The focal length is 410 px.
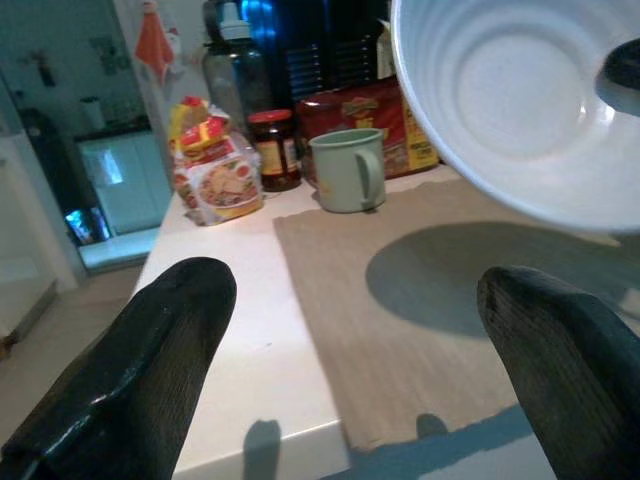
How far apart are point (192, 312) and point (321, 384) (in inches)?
6.49

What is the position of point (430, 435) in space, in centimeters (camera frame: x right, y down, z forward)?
(4.8, 9.1, 18.8)

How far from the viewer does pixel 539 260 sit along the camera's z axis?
306 millimetres

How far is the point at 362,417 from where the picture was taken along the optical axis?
0.202 m

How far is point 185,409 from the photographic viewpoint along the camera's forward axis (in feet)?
0.252

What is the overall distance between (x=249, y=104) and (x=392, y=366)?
483mm

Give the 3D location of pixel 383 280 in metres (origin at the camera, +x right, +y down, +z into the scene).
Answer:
(0.045, 0.032, 0.316)

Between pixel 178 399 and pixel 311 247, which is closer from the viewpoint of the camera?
pixel 178 399

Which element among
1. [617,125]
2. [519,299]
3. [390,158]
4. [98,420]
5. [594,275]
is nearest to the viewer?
[98,420]

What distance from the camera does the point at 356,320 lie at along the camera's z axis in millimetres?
273

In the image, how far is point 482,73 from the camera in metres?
0.227

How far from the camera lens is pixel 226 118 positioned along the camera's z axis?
1.627 feet

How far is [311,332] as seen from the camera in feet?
0.885

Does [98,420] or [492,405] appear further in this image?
[492,405]

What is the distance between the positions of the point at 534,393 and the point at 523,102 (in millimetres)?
193

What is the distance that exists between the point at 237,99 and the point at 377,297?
42.0 centimetres

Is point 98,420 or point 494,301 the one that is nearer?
point 98,420

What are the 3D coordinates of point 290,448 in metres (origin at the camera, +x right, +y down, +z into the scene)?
(-0.017, 0.103, 0.201)

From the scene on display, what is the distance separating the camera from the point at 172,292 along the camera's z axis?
76 millimetres

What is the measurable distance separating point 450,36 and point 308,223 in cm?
26.5

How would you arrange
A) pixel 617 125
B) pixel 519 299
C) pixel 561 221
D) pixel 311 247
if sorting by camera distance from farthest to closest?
pixel 311 247, pixel 617 125, pixel 561 221, pixel 519 299

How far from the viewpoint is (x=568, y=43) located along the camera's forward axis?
0.733 feet

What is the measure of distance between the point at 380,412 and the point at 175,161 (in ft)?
1.266
